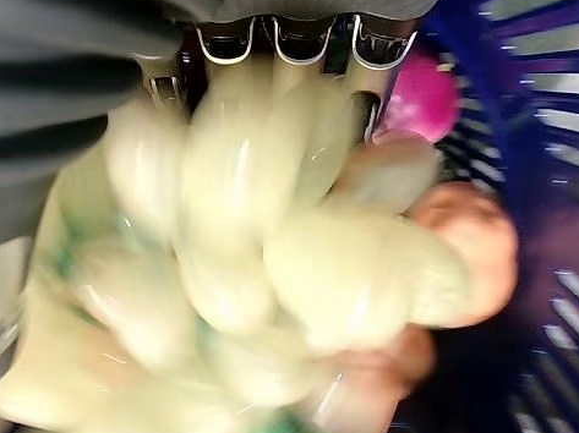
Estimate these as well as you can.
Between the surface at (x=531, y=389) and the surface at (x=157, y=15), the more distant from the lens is the surface at (x=531, y=389).
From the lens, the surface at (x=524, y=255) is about 24.2 cm away.
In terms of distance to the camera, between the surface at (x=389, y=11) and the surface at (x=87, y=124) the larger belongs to the surface at (x=389, y=11).
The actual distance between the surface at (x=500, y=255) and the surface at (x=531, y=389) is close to 7.5 cm.
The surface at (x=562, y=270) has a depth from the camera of 21.4 cm.
